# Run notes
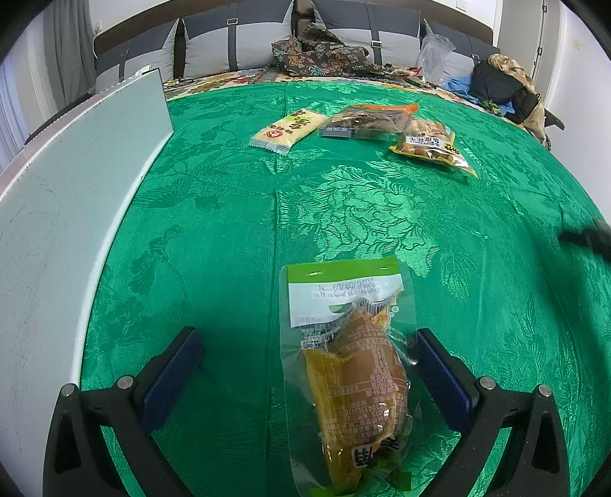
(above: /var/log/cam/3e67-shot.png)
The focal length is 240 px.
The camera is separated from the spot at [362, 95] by 0.36 metres.
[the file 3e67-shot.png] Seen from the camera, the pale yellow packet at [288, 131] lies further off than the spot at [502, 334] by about 0.12 metres.
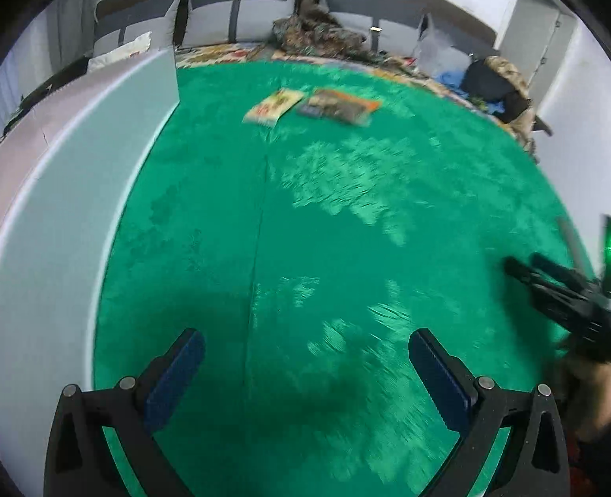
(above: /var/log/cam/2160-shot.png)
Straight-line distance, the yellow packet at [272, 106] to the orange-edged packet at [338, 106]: 0.09 metres.
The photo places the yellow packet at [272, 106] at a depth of 0.26 metres.
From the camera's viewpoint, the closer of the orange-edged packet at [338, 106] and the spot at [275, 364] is the spot at [275, 364].
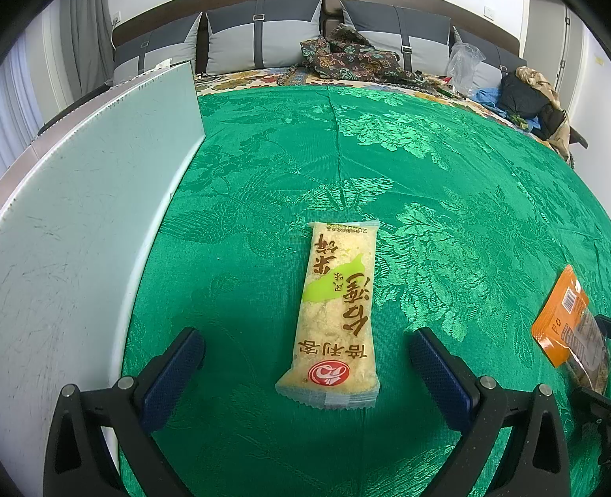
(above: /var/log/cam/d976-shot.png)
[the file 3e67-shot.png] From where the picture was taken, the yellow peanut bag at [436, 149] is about 0.19 metres away.
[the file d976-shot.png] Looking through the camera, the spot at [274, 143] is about 0.23 metres away.
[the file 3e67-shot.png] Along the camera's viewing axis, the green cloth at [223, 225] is 0.16 metres out.
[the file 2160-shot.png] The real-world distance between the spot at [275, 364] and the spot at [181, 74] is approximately 0.56 metres.
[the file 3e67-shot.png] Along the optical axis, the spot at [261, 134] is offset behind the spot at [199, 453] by 0.15 metres.
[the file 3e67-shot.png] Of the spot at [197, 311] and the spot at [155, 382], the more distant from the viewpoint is the spot at [197, 311].
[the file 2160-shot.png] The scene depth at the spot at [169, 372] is 0.07 metres.
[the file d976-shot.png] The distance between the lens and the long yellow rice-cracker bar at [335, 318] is 0.10 metres.
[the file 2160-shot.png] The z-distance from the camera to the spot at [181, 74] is 0.37 metres.
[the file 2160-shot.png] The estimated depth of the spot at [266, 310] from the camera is 0.15 metres.
